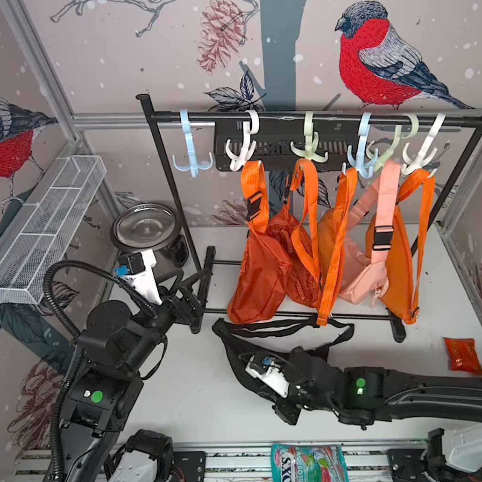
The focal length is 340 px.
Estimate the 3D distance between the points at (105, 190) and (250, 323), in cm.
65.3
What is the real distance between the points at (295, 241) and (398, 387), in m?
0.399
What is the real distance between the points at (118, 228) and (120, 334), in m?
0.626
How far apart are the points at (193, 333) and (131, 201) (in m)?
0.542
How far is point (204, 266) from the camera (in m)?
1.107
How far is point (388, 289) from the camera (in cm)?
91.9
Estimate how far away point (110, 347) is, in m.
0.443
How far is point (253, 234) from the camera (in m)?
0.783
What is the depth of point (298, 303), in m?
0.976
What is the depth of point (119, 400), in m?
0.460
